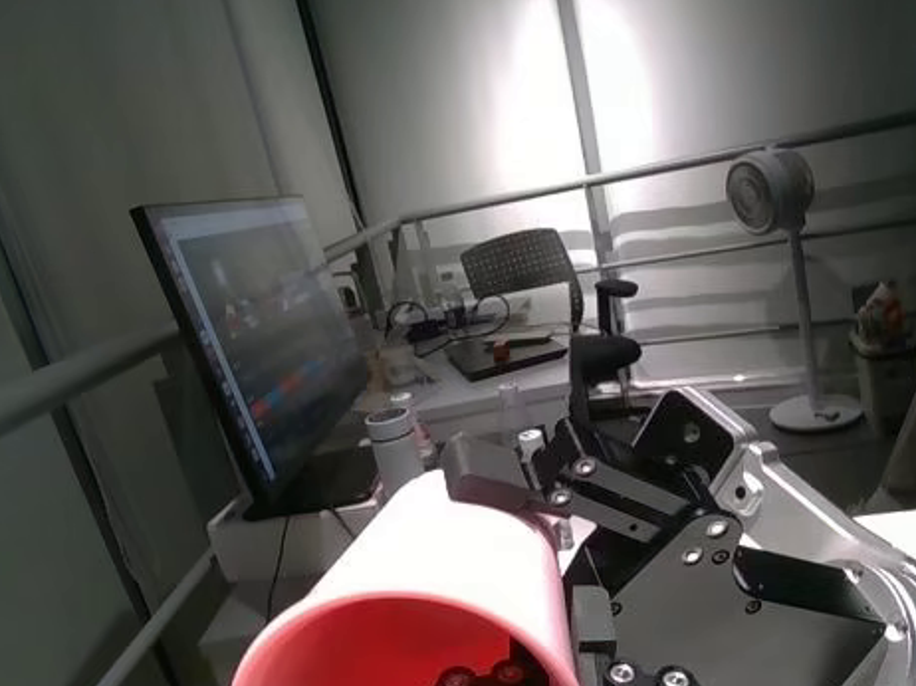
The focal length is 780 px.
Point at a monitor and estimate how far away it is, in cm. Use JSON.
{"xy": [244, 278], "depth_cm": 104.7}
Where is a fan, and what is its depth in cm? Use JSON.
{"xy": [770, 183], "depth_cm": 247.4}
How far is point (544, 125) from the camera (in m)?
3.012
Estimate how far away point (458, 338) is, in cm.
202.9
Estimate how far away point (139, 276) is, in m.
1.486
